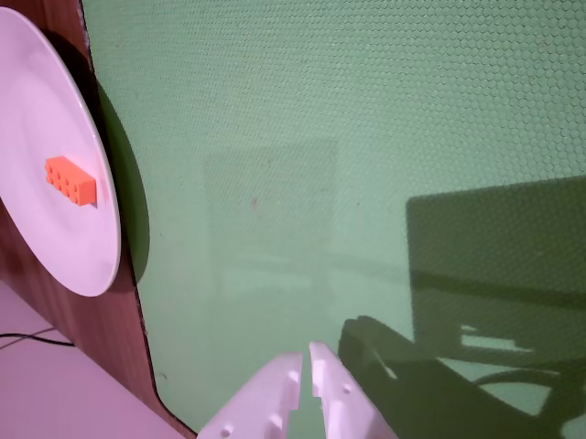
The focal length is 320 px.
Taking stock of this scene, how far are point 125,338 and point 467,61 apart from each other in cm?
30.5

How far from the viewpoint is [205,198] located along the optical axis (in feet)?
0.531

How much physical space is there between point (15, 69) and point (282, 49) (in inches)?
8.17

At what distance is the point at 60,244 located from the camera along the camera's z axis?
267 millimetres

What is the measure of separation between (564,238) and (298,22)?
0.333 feet

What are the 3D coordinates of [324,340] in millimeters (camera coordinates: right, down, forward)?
(26, 46, 145)

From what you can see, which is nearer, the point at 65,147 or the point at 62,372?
the point at 65,147

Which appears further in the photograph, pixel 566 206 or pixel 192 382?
pixel 192 382

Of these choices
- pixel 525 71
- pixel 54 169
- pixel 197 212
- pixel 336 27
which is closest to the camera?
pixel 525 71

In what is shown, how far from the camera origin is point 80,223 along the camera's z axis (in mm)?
245

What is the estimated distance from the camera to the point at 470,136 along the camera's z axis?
8.8 cm

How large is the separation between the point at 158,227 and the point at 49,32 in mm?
141

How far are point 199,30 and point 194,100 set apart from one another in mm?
27

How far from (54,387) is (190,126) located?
0.369m

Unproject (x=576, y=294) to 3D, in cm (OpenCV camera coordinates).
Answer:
(8.4, 1.5, 8.5)

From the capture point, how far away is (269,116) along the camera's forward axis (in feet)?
0.407

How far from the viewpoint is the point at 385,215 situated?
0.109 metres

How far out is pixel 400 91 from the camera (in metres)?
0.095

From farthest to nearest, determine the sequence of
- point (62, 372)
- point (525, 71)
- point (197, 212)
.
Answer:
point (62, 372) > point (197, 212) > point (525, 71)

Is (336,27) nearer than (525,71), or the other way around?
(525,71)

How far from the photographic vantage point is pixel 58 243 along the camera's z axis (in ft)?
0.880

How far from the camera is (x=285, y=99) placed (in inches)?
4.63

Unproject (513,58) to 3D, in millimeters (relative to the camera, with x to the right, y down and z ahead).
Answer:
(61, -45, 77)
